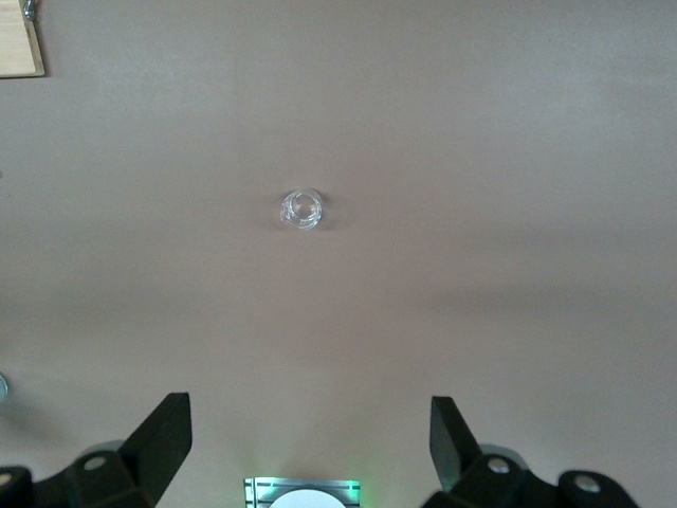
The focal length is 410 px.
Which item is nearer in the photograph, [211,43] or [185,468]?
[211,43]

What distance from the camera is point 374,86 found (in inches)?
20.02

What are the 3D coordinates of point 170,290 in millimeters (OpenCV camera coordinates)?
(-249, 51, 595)

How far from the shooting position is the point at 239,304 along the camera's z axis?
1.963ft

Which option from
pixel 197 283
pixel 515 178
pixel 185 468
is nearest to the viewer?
pixel 515 178

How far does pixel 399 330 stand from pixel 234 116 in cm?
37.4

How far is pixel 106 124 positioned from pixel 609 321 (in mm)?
752

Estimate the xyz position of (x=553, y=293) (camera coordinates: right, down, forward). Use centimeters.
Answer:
(30.5, 5.5, 58.4)

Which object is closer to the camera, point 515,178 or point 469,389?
point 515,178

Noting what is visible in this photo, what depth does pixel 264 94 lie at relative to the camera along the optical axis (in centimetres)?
51.4

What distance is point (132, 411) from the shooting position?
2.157ft

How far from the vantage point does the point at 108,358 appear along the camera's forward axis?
24.83 inches

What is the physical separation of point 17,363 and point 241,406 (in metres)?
0.357

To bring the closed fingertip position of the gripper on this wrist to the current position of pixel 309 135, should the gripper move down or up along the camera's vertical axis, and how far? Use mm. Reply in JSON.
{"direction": "up", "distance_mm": 214}

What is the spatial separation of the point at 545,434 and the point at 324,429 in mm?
356

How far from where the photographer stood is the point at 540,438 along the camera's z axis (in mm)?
656

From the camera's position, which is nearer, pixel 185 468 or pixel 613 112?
pixel 613 112

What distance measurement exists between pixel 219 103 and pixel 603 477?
53.4 cm

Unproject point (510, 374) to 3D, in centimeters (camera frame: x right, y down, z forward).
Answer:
(25.9, 18.1, 62.3)

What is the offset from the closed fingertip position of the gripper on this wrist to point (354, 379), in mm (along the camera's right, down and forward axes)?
(32, 131, 467)

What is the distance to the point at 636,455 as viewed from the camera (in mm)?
662

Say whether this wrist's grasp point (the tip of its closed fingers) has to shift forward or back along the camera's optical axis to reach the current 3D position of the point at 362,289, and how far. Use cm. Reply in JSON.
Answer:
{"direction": "forward", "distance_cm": 42.4}

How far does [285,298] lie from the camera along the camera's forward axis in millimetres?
595

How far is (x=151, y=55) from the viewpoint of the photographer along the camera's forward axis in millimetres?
503

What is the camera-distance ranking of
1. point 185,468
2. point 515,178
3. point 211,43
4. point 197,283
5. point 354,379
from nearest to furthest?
point 211,43
point 515,178
point 197,283
point 354,379
point 185,468

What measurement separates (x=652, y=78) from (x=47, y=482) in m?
0.665

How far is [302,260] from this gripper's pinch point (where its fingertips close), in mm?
419
